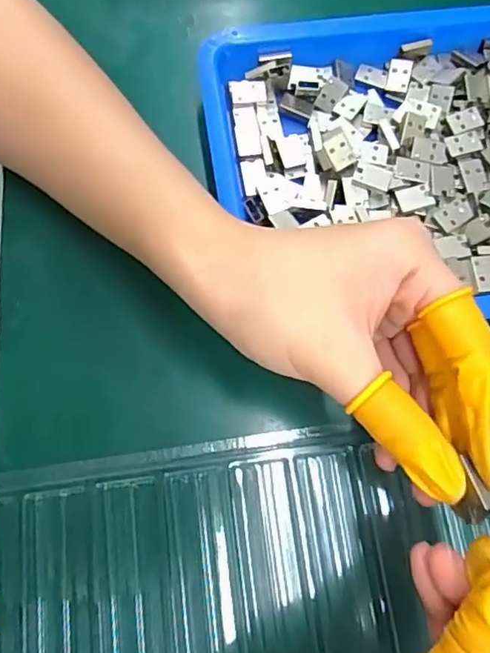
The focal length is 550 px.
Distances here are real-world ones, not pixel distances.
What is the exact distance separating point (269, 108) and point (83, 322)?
0.148m

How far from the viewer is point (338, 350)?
17.7 cm

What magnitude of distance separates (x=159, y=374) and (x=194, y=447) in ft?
0.133

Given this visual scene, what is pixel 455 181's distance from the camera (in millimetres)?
275

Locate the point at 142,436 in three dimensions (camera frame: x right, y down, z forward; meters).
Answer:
(-0.046, 0.049, 0.255)

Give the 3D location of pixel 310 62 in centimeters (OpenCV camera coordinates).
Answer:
(3.6, -14.6, 29.3)

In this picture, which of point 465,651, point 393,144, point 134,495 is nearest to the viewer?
point 465,651

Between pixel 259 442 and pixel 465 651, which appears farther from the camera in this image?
pixel 259 442

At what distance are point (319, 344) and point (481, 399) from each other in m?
0.052

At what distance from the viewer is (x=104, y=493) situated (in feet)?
0.799

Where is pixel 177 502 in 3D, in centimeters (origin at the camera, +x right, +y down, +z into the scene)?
(-2.9, 7.5, 24.6)

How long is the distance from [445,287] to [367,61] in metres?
0.180

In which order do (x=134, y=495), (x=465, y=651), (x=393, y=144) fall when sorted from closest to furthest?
(x=465, y=651), (x=134, y=495), (x=393, y=144)

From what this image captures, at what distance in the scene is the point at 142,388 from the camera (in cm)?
26.7

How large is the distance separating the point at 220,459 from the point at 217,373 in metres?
0.043

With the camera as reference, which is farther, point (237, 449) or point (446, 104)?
point (446, 104)

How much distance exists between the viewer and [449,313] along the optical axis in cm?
17.4

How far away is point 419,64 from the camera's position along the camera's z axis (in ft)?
0.957

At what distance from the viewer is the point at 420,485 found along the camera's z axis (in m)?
0.177

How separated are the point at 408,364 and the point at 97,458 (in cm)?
13.9

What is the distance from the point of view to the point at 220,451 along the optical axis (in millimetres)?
252

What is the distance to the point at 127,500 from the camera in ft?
0.804

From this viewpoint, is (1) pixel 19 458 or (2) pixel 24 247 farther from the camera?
(2) pixel 24 247
